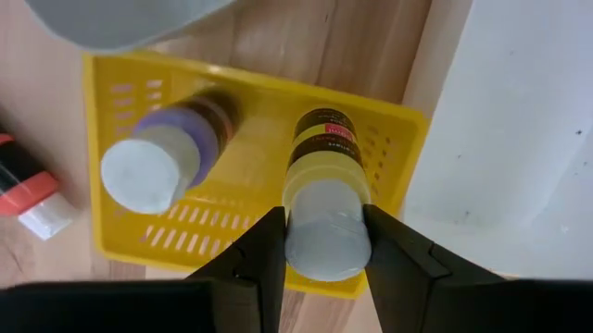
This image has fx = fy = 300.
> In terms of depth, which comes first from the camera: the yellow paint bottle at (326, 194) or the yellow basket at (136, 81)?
the yellow paint bottle
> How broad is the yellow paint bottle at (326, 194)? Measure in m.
around 0.030 meters
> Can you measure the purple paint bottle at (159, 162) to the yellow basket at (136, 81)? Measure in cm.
around 8.4 centimeters
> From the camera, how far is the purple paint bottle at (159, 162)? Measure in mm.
around 95 millimeters
